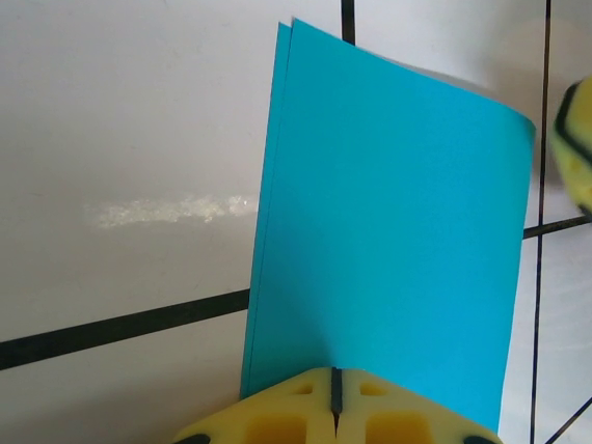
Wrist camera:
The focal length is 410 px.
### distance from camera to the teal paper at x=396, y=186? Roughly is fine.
I'd estimate 0.10 m.

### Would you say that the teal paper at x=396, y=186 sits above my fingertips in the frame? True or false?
True.

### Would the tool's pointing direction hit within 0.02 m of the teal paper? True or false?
False

